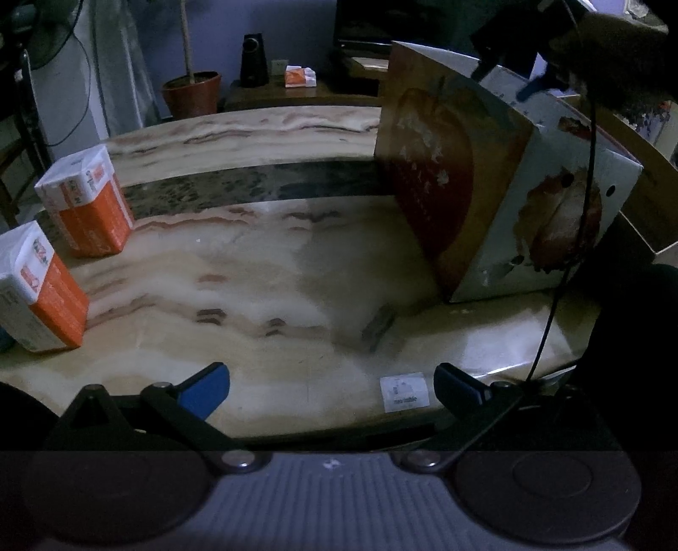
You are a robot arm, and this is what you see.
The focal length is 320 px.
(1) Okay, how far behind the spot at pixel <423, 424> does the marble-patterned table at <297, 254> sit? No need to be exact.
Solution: about 4 inches
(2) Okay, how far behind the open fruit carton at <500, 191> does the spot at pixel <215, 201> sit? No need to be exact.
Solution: about 8 inches
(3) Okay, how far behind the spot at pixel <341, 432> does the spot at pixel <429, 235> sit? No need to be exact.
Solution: about 4 inches
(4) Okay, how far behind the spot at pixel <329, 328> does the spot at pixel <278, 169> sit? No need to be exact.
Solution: about 6 inches
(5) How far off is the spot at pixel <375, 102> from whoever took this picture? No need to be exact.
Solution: about 42 inches
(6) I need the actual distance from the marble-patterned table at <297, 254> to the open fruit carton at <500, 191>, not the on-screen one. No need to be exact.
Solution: about 9 inches
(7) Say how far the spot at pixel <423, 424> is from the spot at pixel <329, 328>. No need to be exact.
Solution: about 5 inches
